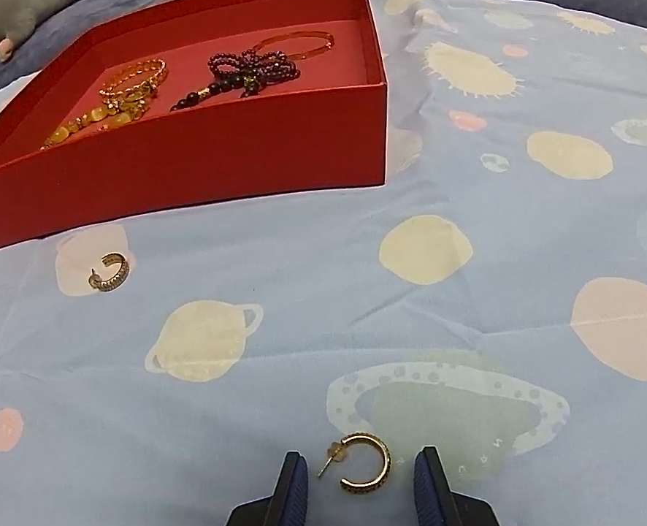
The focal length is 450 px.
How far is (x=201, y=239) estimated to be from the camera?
0.613 feet

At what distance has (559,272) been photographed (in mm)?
155

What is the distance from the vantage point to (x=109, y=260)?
18.7cm

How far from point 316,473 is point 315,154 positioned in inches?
4.78

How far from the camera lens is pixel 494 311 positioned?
14.7 cm

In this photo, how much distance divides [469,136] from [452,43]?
0.379ft

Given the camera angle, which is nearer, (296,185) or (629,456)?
(629,456)

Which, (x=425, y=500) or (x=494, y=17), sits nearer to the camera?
(x=425, y=500)

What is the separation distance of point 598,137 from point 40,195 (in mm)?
291

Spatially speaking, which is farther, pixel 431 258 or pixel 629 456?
pixel 431 258

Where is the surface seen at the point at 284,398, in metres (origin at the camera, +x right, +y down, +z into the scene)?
(-0.012, 0.041, 0.135)

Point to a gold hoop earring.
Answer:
(362, 462)

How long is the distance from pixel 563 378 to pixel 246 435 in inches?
4.01

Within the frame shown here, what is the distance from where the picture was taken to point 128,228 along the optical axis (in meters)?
0.199

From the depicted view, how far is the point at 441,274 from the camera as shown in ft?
0.523

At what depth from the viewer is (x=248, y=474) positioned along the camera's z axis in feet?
0.393

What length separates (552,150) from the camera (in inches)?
8.12

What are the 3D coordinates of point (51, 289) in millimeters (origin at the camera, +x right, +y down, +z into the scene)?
(-126, 6, 183)

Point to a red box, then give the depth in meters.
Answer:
[184,170], 0.186 meters
